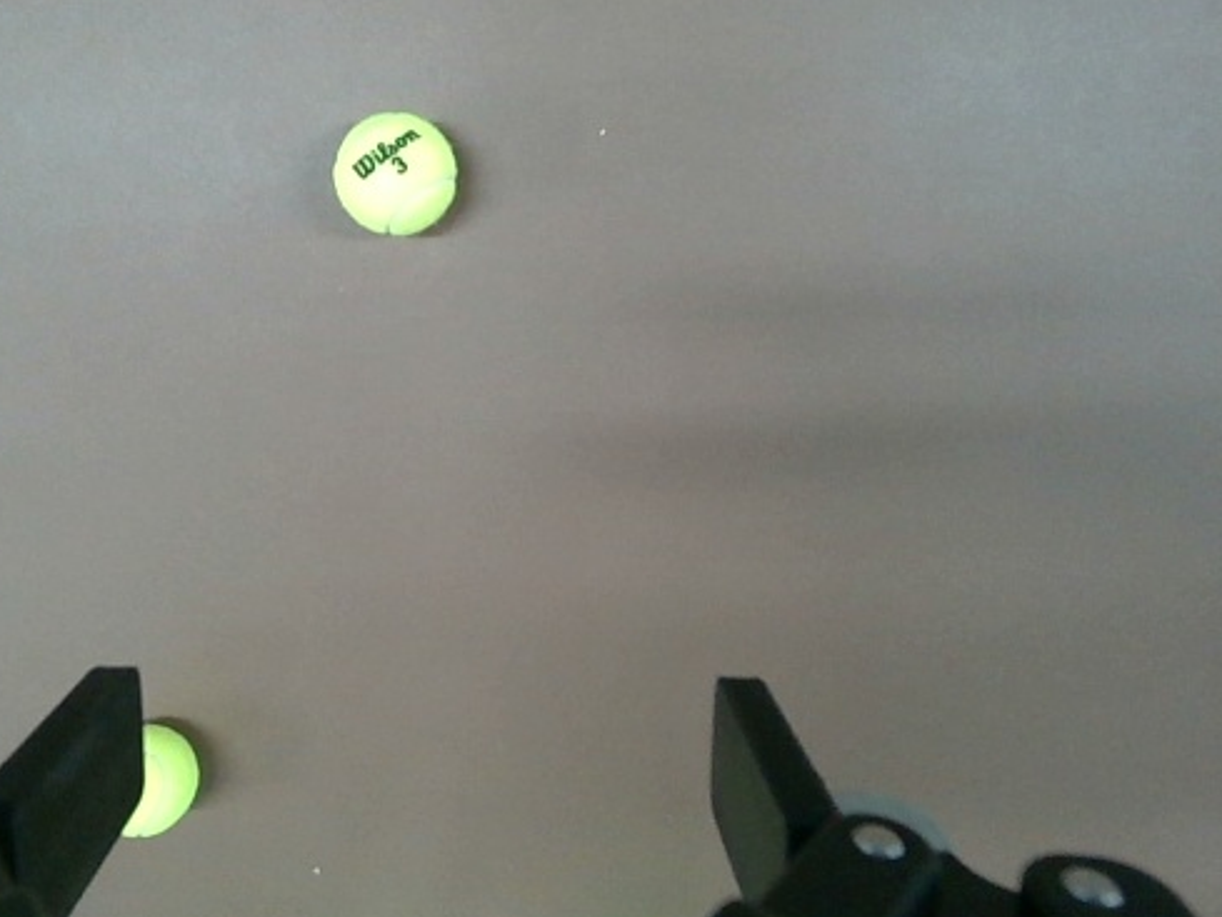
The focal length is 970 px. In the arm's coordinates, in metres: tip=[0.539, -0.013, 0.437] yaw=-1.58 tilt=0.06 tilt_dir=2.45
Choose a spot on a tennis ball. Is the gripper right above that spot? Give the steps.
Tennis ball: at (396, 168)
Where the gripper would land: (500, 371)
Gap right in the picture ≈ -0.051 m
Gap up in the picture ≈ 0.120 m
Picture right, in the arm's axes = (cos(yaw), sin(yaw)) = (cos(-1.58), sin(-1.58)) = (-0.009, -1.000)
Picture up, in the arm's axes = (-sin(yaw), cos(yaw)) = (1.000, -0.009)
Move = gap right × picture right + gap up × picture up = -0.051 × (-0.009, -1.000) + 0.120 × (1.000, -0.009) = (0.120, 0.050) m
New position = tip + move = (0.539, -0.013) + (0.120, 0.050) = (0.659, 0.037) m
Distance to move = √(0.120² + 0.050²) = 0.130 m
Lined up (within 0.02 m)? 0.130 ≥ 0.02, so no
